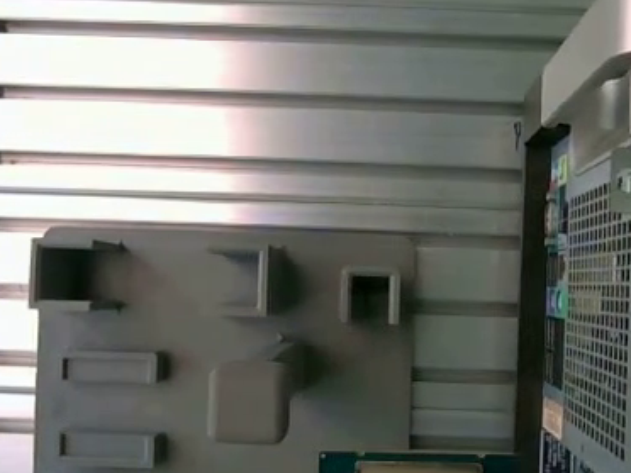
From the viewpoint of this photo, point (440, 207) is 396 mm away.
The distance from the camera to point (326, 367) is 388 mm.
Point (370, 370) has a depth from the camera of 386 mm.
